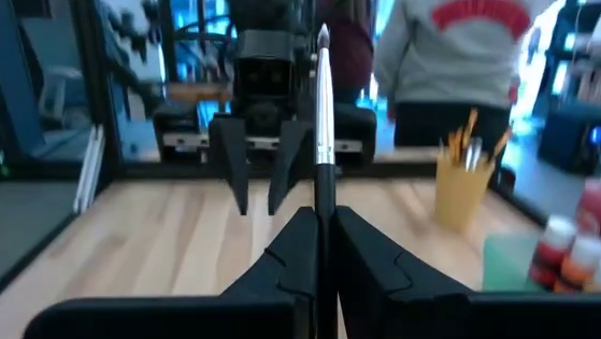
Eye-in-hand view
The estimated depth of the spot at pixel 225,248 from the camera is 0.48 m.
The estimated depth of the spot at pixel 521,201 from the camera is 0.60 m.
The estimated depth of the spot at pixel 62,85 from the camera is 2.48 m.
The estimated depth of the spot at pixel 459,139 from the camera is 0.55 m.
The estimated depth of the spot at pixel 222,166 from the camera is 0.29 m.
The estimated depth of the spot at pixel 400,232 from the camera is 0.53 m.
